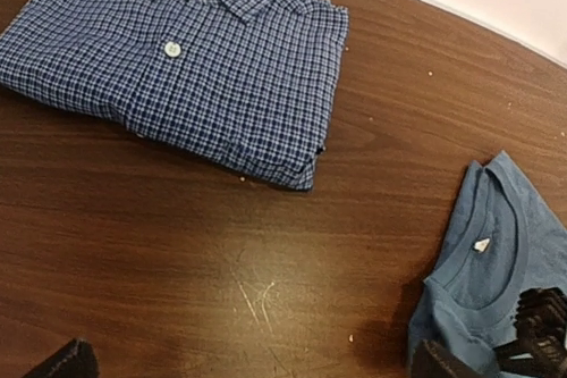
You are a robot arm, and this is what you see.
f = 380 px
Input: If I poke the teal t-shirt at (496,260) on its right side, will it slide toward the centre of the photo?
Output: yes
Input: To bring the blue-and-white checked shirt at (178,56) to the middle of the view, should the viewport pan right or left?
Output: left
